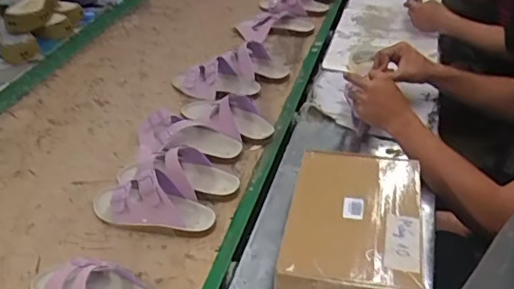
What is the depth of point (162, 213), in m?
0.91
